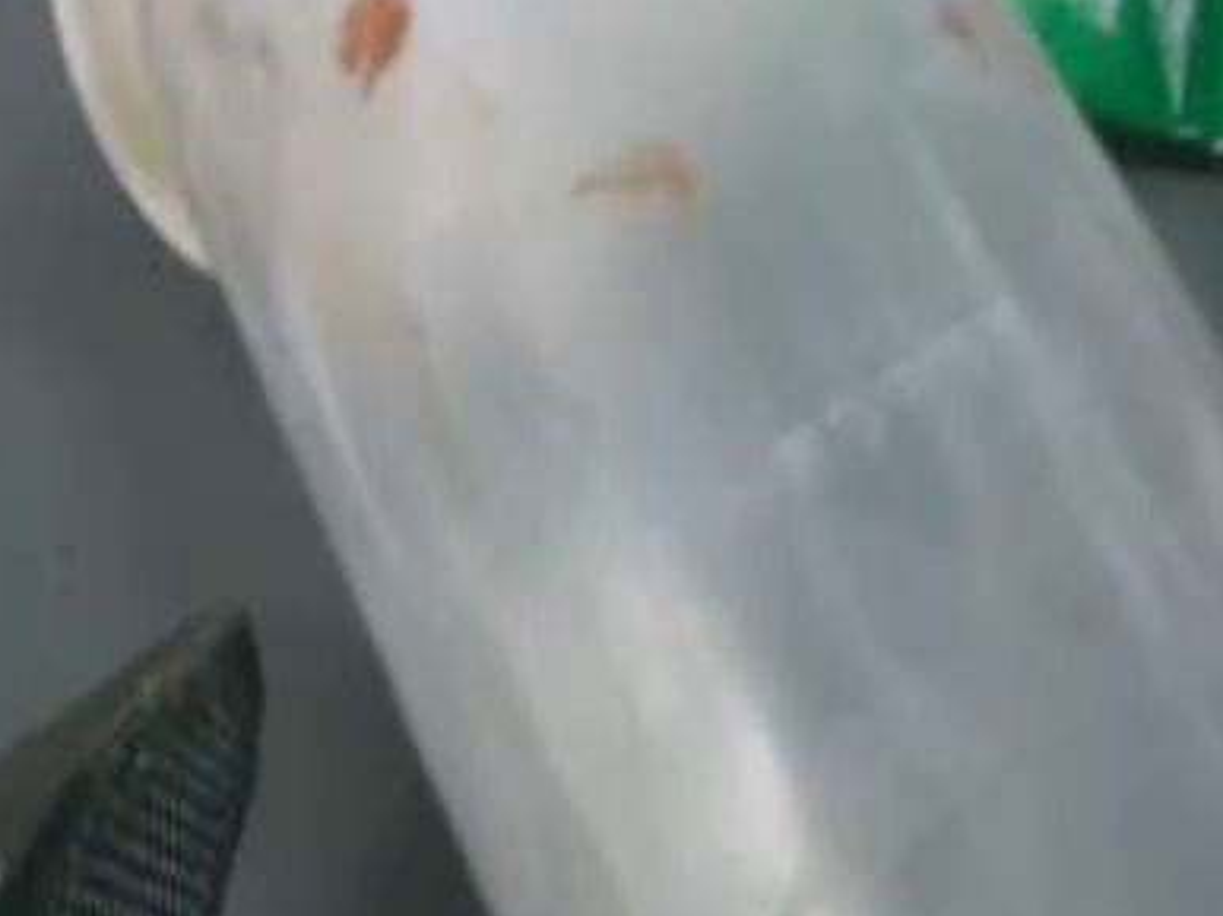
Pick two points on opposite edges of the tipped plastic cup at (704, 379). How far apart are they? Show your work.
Real size ≈ 6.4 cm
Opposite edges: (328, 533), (1135, 203)
Apparent size = √((1135 − 328)² + (533 − 203)²) = 872 px
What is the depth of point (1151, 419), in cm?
9.7
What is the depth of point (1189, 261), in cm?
22.4
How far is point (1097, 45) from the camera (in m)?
0.22
